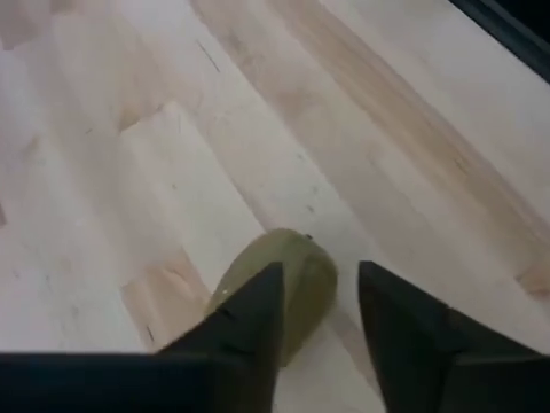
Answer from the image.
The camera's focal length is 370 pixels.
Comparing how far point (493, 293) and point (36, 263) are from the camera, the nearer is point (493, 293).
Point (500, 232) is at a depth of 0.188 meters.
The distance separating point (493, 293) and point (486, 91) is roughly 0.119 meters.
